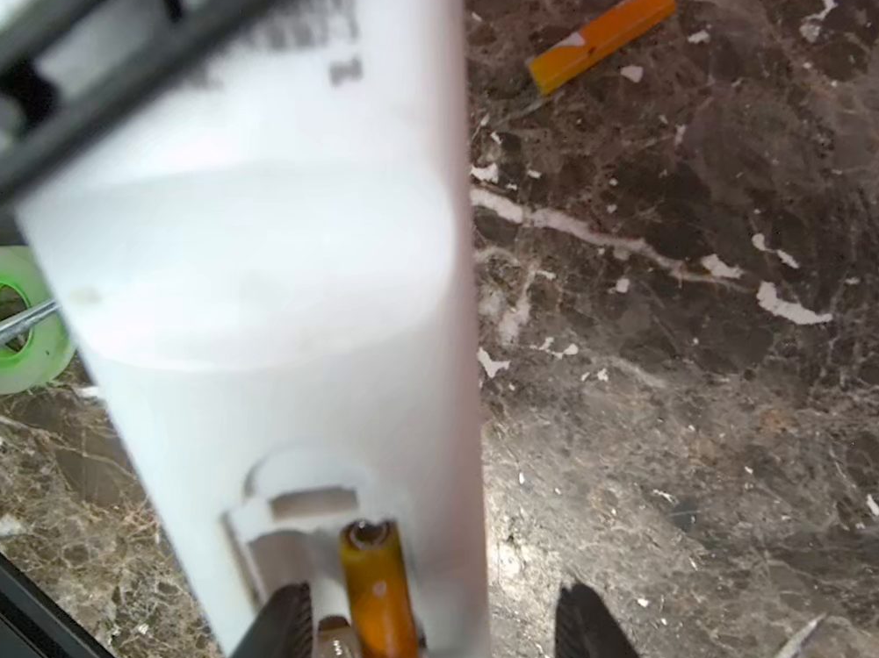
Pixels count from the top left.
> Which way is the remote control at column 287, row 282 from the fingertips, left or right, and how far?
Left by 0.014 m.
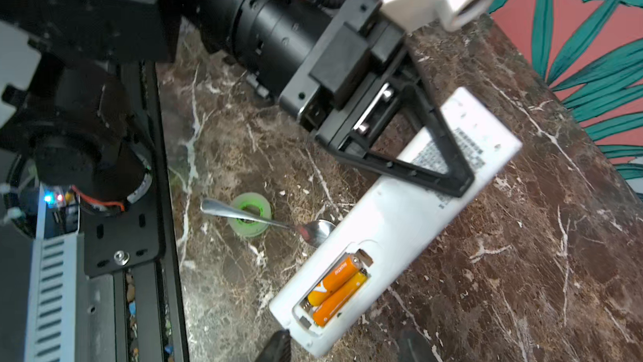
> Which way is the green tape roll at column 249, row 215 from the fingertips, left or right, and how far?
Left by 0.108 m.
